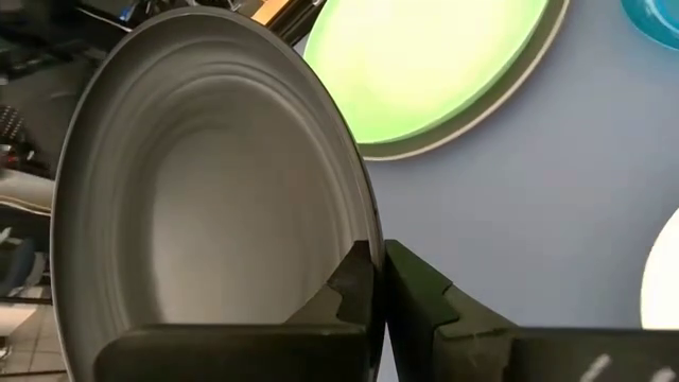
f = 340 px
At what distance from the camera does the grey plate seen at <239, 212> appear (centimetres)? ~14.6 cm
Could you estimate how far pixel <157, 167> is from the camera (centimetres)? ~16.6 cm
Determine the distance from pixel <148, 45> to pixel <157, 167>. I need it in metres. ~0.056 m
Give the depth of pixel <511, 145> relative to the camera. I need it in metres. ~0.247 m
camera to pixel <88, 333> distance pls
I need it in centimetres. ~16.8 cm
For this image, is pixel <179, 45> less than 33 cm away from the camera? Yep
